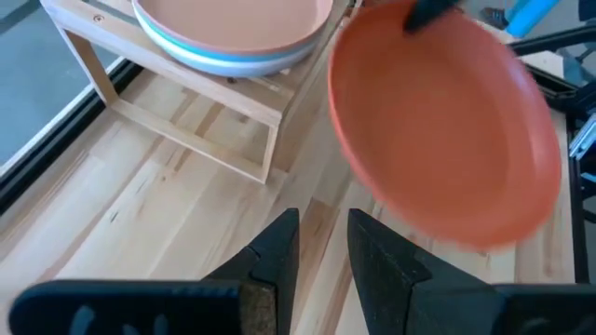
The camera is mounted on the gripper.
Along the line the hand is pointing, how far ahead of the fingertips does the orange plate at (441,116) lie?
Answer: 150 millimeters
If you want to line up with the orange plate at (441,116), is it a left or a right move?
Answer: right
